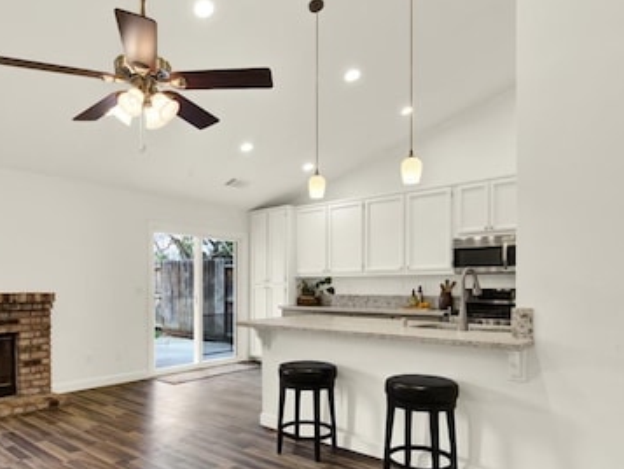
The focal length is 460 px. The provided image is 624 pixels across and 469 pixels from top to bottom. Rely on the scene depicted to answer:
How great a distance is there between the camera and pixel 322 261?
719cm

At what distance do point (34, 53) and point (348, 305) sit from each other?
5.17 metres

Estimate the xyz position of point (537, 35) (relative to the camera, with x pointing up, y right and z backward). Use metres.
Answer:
(1.21, 1.37, -3.25)

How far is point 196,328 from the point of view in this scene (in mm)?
6962

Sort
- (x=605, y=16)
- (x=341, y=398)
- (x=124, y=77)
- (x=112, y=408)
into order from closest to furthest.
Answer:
1. (x=124, y=77)
2. (x=605, y=16)
3. (x=341, y=398)
4. (x=112, y=408)

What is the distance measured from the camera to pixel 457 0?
14.1 feet

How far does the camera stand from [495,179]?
5.91 m

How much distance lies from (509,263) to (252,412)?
333cm

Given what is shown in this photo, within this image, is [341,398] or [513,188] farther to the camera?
[513,188]

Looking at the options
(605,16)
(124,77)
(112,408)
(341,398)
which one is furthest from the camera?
(112,408)

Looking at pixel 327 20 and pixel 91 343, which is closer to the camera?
pixel 327 20

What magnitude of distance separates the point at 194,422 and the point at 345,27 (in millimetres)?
3813

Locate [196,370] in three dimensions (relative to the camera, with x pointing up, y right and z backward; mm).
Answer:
(-2060, -1758, -6662)

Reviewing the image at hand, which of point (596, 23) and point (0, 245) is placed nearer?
point (596, 23)

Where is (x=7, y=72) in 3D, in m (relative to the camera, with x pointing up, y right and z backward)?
(1.30, -2.47, -3.63)

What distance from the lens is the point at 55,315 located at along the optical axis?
517 centimetres

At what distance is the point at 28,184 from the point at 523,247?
5055mm

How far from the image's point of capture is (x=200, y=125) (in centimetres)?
287

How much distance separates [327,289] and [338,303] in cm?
29

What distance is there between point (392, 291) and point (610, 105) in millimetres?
4202

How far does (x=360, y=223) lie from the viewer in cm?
690

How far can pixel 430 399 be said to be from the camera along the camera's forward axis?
288 cm

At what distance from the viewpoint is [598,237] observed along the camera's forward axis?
2.93 metres
